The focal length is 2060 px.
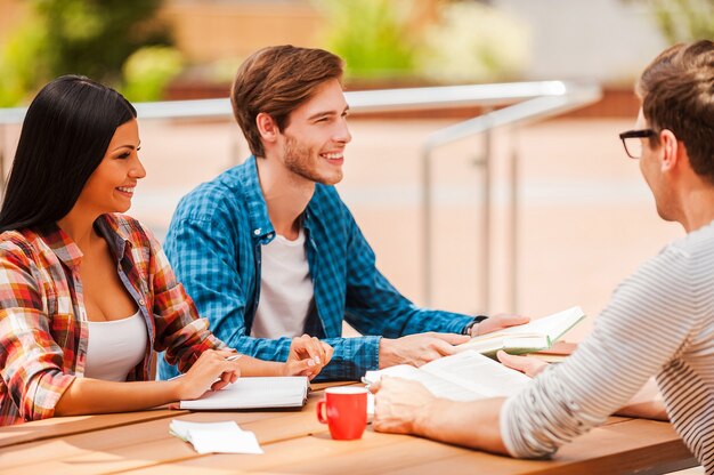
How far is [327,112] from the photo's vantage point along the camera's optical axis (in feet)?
18.3

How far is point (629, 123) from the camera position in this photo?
28.3 metres

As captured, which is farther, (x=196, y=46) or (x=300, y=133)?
(x=196, y=46)

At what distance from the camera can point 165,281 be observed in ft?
15.9

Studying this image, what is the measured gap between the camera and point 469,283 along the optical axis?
43.9 ft

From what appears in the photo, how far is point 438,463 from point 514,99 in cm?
601

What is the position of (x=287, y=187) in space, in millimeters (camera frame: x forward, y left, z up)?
(5621, 188, 135)

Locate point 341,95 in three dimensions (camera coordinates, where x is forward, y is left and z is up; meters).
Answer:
(5.62, 0.04, 0.39)

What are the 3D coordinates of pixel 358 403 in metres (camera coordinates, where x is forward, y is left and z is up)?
(3.72, 0.00, -0.30)

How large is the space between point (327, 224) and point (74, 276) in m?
1.48

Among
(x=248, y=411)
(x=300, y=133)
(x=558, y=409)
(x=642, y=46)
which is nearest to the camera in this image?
(x=558, y=409)

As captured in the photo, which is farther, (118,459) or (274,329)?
(274,329)

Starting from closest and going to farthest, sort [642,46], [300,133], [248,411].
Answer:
[248,411]
[300,133]
[642,46]

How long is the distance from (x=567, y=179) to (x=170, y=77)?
412 inches

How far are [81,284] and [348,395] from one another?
954 mm

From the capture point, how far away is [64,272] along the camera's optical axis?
173 inches

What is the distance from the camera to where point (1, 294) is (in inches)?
160

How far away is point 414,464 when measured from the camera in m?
3.47

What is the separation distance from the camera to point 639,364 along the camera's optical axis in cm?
338

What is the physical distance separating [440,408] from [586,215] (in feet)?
48.3

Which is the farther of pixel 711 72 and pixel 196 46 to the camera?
pixel 196 46

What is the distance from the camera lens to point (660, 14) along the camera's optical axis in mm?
31457

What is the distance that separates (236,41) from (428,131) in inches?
473
